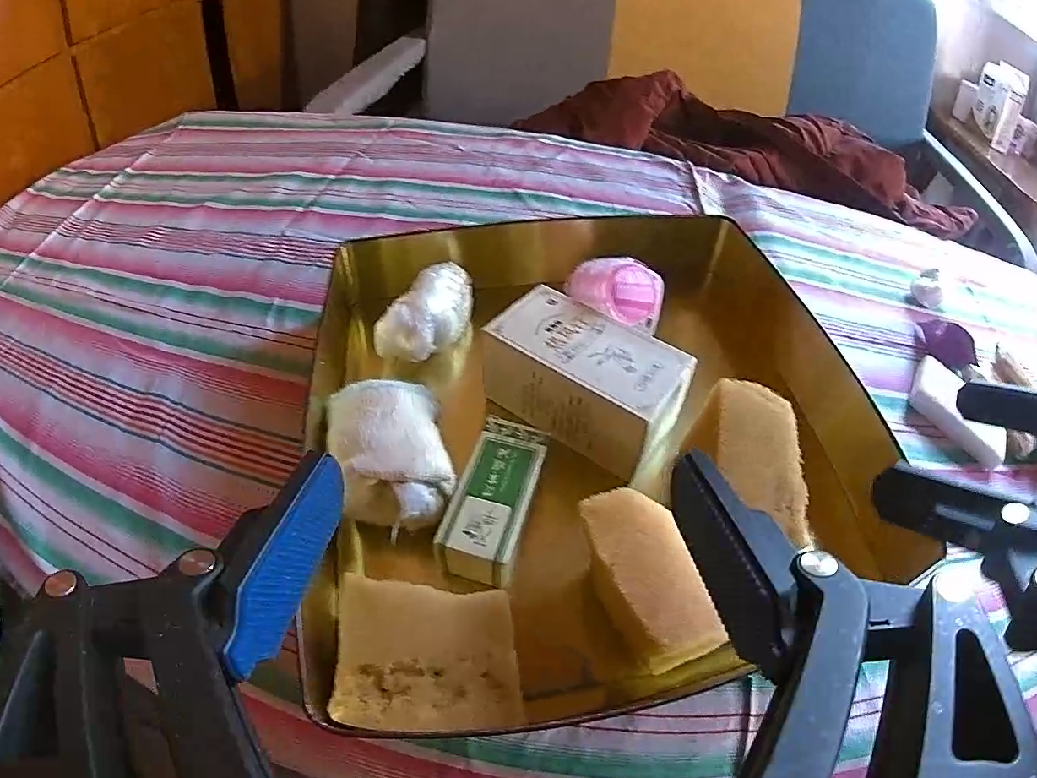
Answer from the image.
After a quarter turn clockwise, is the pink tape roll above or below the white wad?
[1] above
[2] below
[2]
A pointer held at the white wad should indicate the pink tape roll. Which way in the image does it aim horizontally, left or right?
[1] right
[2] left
[1]
